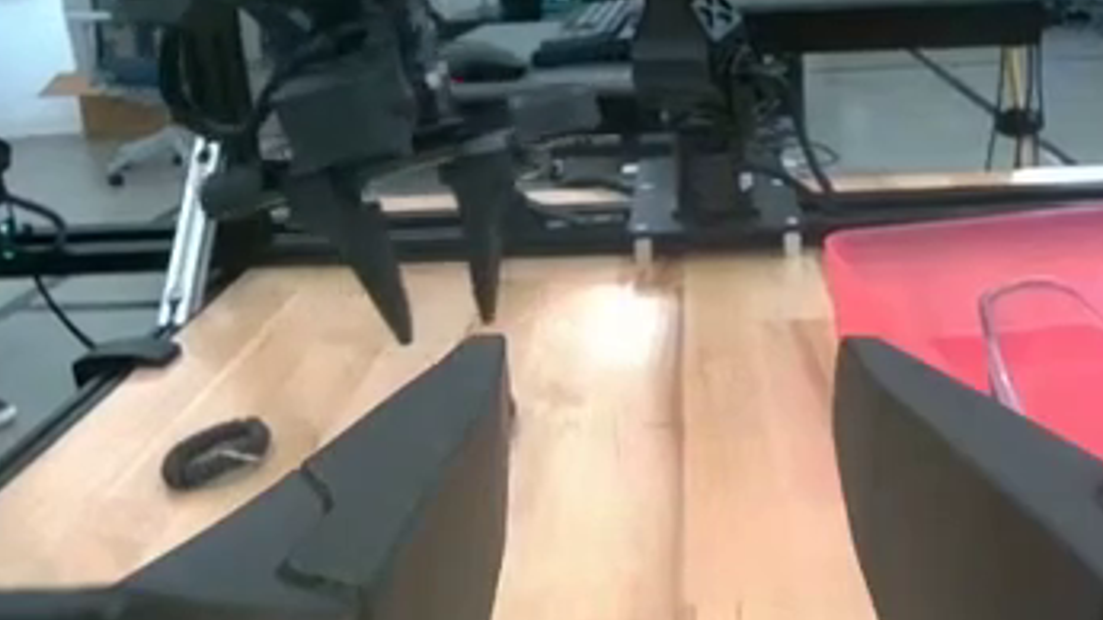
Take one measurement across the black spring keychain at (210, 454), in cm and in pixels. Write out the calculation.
True span ~ 5.3 cm
Edges: (161, 474), (268, 433)
Apparent span = sqrt((268 - 161)**2 + (474 - 433)**2) = 115 px
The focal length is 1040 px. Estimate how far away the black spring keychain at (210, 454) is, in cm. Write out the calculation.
Distance = focal length * true span / apparent span = 1040 * 5.3 / 115 = 47.9 cm
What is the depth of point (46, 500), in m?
0.491
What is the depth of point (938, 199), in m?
0.791
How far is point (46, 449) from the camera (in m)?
0.542
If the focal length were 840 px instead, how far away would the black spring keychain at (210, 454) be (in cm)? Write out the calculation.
Distance = focal length * true span / apparent span = 840 * 5.3 / 115 = 38.7 cm
